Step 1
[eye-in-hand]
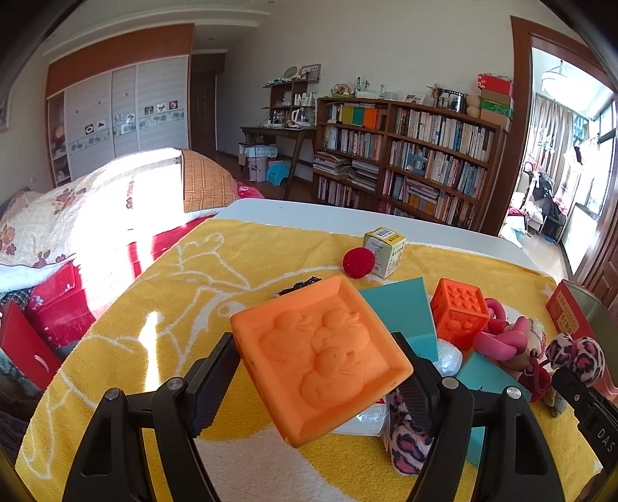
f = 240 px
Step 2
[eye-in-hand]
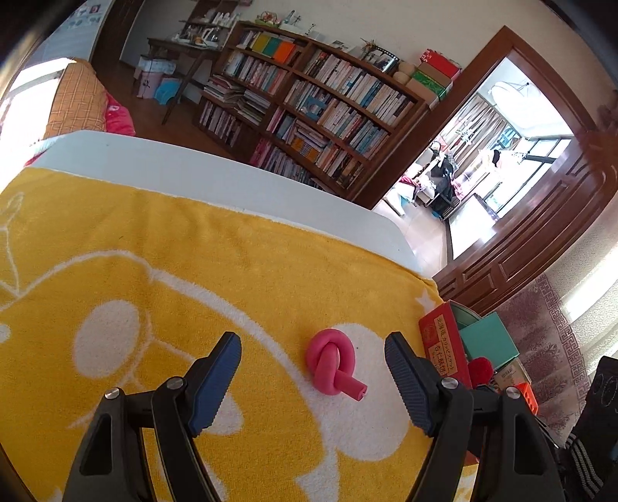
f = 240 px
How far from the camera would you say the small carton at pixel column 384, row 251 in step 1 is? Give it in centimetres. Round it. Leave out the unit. 30
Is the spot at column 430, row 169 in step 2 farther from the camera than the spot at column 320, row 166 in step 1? yes
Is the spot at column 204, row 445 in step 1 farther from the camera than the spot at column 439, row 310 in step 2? no
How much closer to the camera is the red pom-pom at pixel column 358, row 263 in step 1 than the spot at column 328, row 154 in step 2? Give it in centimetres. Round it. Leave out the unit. 110
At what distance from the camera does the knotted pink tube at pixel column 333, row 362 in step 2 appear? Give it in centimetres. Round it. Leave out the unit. 20
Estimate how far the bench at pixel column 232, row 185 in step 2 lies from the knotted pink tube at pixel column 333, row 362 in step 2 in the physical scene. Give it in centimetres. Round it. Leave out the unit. 29
